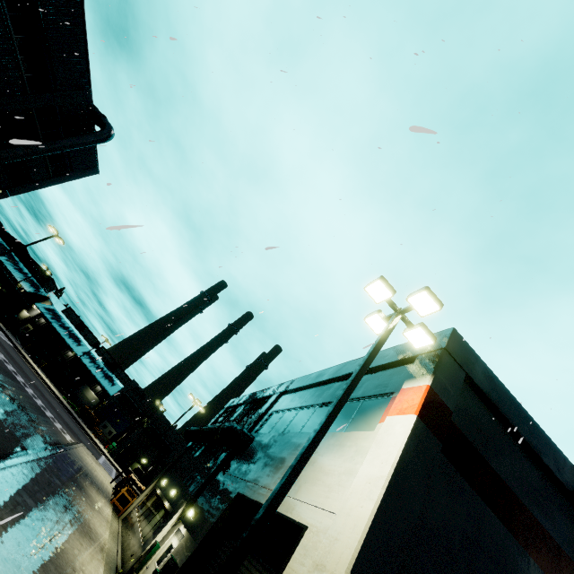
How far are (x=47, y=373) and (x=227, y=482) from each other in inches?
2369

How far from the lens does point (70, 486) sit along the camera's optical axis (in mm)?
14500

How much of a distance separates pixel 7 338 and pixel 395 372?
5494cm

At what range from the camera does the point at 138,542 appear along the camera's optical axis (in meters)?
13.7

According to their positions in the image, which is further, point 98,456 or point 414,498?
point 98,456

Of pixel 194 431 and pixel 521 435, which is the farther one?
pixel 194 431

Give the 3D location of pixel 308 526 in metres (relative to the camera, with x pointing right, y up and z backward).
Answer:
(0.51, -5.51, -6.62)

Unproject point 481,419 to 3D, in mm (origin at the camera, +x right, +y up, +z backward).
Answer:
(5513, -3756, -8148)

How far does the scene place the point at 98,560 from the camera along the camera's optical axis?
10695 millimetres

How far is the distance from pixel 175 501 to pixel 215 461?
291cm

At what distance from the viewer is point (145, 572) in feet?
35.1

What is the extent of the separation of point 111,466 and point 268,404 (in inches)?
1487

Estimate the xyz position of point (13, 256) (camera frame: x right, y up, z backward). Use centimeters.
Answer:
(-5480, 603, -5759)

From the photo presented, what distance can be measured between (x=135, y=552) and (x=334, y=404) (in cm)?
1394

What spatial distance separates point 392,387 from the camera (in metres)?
9.09

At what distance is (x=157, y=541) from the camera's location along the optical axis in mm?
11867

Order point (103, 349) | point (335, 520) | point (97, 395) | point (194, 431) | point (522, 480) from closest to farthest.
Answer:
point (335, 520), point (522, 480), point (194, 431), point (97, 395), point (103, 349)

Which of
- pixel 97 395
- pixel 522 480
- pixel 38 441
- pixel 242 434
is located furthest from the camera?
pixel 97 395

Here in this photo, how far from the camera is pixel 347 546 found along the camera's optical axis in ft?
17.0

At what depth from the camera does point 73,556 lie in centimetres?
923

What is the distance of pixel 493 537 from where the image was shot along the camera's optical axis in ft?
21.9

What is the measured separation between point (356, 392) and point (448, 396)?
11.6ft

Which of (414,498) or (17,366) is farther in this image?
(17,366)
